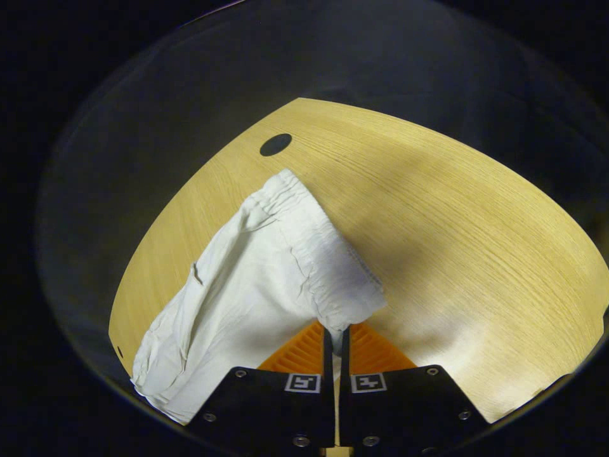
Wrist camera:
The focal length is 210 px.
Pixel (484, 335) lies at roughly 9 cm from the camera.
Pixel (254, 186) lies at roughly 28 cm from the camera.
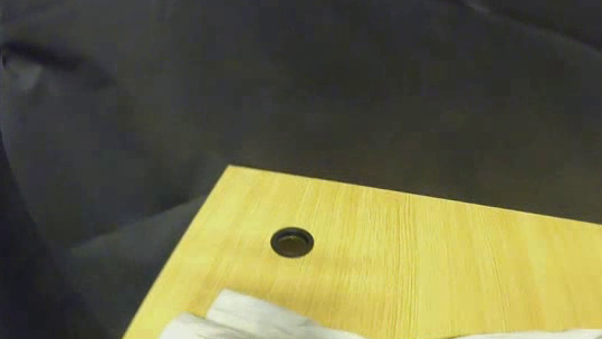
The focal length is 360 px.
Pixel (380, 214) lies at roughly 50 cm from the camera.
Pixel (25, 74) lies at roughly 38 cm from the camera.
